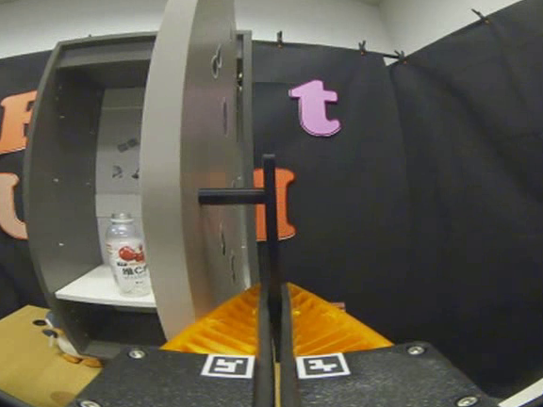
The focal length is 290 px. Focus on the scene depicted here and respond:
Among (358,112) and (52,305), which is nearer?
(52,305)

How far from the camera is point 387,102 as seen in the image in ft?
3.504

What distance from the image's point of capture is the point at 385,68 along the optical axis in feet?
3.546

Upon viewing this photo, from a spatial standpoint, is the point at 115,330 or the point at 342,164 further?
the point at 342,164

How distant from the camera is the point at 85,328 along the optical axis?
48.4 centimetres

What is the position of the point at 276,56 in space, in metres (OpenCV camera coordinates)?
(0.021, -0.658, 0.994)

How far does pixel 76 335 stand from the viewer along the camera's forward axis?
1.411 feet

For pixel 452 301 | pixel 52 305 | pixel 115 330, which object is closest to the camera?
pixel 52 305

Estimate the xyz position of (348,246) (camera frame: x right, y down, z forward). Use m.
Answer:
(0.276, 0.178, 0.999)

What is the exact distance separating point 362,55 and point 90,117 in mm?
1128

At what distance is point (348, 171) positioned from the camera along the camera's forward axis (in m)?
1.012

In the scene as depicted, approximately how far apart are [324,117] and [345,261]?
607 mm

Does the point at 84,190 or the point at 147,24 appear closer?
the point at 84,190

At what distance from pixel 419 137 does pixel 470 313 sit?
2.643 ft

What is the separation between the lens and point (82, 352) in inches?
16.70

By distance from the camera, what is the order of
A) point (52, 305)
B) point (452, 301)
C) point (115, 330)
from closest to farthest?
point (52, 305)
point (115, 330)
point (452, 301)

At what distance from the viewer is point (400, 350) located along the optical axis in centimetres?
7.0

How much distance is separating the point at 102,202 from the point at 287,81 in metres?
0.807

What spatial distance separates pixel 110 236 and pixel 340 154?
0.824 metres

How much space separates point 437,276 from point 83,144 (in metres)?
1.242

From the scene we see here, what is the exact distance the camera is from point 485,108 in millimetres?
700

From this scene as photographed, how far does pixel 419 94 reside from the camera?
0.984 metres

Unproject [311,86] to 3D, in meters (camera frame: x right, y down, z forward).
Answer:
(0.155, -0.508, 1.004)
